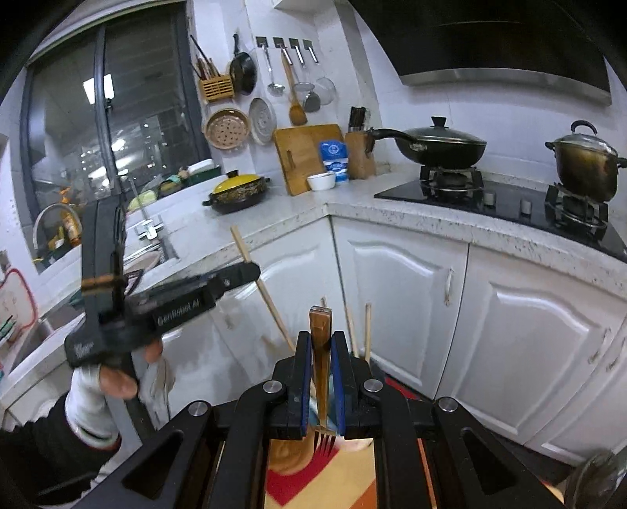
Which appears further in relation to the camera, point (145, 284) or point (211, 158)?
point (211, 158)

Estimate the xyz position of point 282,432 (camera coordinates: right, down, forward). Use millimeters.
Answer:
(-10, 49, 65)

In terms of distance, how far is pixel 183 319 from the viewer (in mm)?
131

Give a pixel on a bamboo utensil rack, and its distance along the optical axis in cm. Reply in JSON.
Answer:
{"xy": [217, 86], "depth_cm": 76.8}

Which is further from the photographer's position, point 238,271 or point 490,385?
point 490,385

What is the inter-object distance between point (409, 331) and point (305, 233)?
1.496 feet

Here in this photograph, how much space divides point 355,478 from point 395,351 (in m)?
0.61

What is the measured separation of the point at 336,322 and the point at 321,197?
490 millimetres

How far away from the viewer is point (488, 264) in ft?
1.40

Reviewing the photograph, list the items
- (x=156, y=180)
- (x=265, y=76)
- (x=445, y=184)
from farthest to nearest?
(x=156, y=180) > (x=265, y=76) > (x=445, y=184)

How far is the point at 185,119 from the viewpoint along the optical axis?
0.95 meters

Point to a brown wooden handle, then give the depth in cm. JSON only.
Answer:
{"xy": [320, 325], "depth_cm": 11.5}

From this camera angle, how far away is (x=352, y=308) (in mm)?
938

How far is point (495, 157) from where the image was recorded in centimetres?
66.7

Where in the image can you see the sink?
(149, 251)

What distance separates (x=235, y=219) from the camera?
78.8 centimetres

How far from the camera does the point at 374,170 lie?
99.3 centimetres

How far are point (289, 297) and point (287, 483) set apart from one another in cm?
55.2

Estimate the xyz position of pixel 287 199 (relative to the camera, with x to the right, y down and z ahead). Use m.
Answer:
(-0.112, -0.307, 0.901)

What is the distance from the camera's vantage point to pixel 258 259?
0.65m
